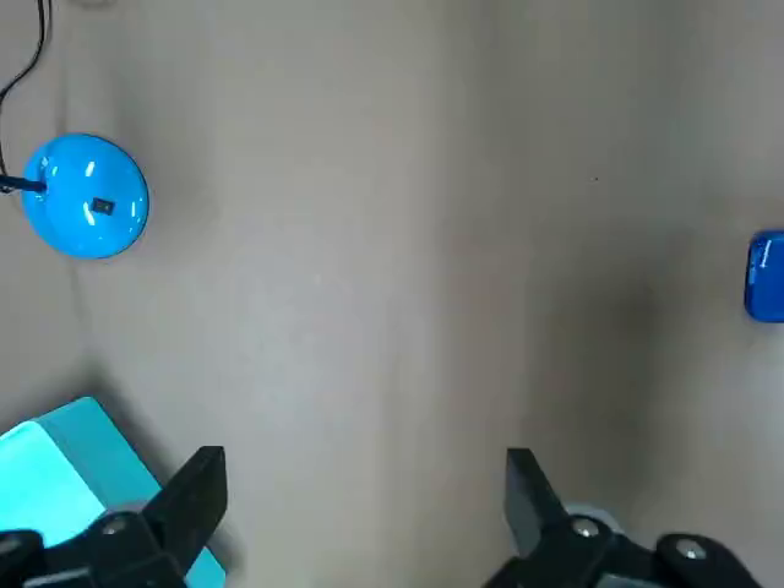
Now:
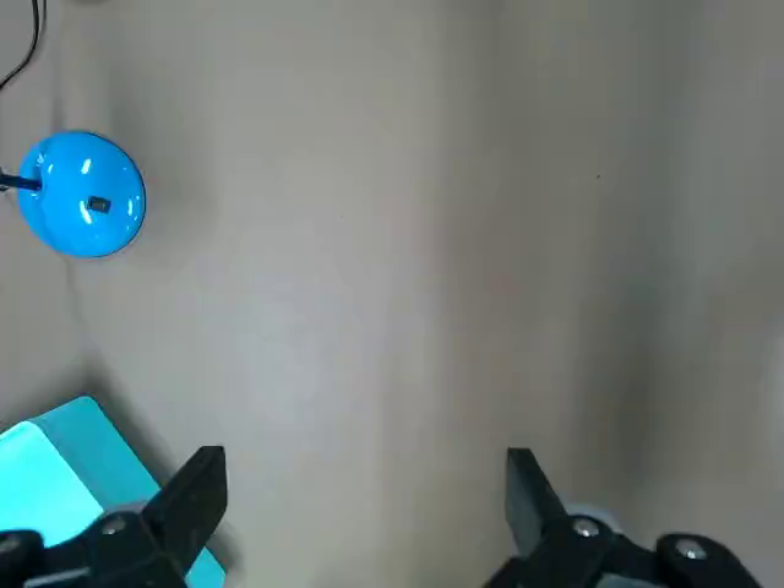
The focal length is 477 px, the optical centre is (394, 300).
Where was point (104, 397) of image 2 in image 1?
[106, 397]
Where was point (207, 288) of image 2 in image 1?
[209, 289]
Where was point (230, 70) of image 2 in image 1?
[233, 74]
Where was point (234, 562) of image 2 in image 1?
[234, 563]
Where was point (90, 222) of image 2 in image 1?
[93, 223]
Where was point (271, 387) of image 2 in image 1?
[272, 388]
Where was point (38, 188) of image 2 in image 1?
[43, 189]
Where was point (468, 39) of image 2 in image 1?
[467, 44]
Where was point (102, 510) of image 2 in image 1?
[103, 509]
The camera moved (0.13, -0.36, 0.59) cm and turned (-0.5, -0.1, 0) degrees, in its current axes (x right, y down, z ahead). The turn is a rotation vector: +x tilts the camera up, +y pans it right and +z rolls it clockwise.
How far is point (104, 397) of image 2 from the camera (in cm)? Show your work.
Match in image 1: (106, 397)
Lens distortion: small
Without the rotation = (106, 397) rotated by (0.5, 0.1, 0) degrees = (108, 393)
Disparity in x = 108 - 104 = 4 px, too small to triangulate
Depth ≈ 59.3 cm
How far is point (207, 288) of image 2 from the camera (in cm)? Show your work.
Match in image 1: (209, 289)
Lens distortion: small
Without the rotation = (209, 289) rotated by (0.5, 0.1, 0) degrees = (210, 285)
Disparity in x = 210 - 207 = 3 px, too small to triangulate
Depth ≈ 57.1 cm
